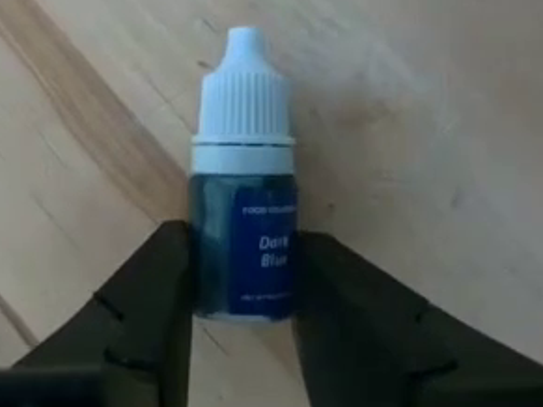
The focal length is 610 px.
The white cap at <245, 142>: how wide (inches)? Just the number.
0.6
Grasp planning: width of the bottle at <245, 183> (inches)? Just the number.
0.7
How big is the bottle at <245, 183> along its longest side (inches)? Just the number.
1.9
